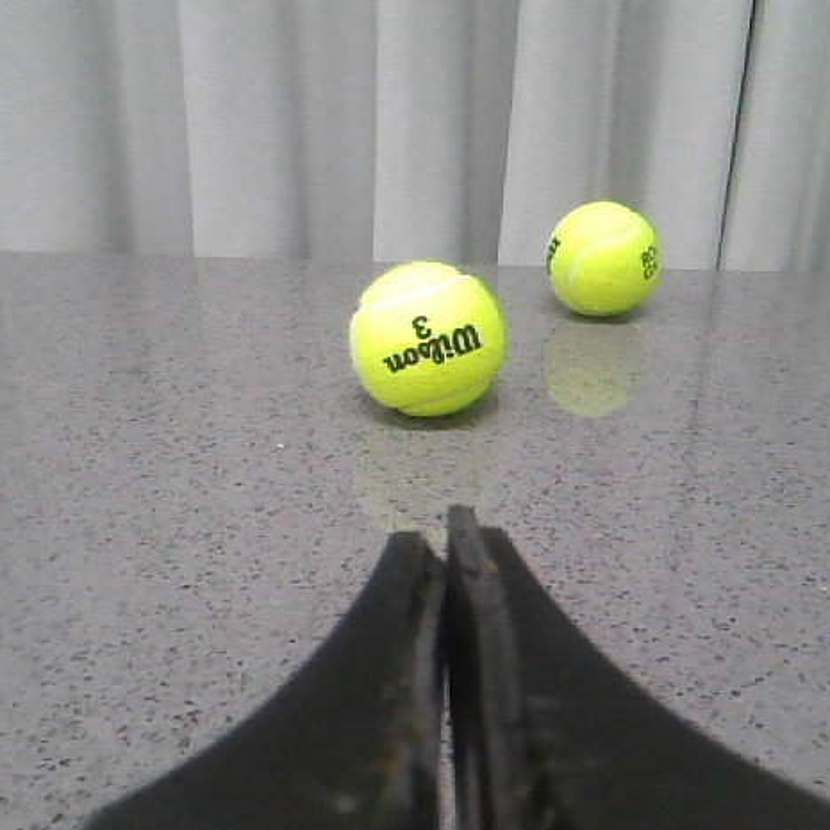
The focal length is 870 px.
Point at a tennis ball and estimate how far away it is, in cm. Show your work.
Pixel: (427, 325)
Opposite edges: (348, 338), (504, 338)
Apparent span = 504 − 348 = 156 px
Actual span ≈ 6.9 cm
Depth = focal length × actual span / apparent span = 870 × 6.9 / 156 = 38.5 cm
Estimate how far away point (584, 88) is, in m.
0.62
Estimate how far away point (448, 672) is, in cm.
11.5
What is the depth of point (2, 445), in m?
0.38
